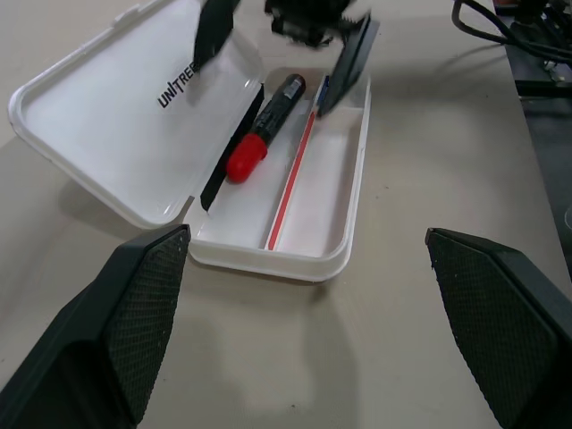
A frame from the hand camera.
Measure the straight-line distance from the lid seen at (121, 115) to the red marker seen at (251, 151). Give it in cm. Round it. About 8 cm apart.
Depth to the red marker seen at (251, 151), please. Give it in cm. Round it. Looks like 23 cm.
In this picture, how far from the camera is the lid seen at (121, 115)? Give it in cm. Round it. Approximately 19 cm.
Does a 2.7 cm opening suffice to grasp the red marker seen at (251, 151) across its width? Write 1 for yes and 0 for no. 1
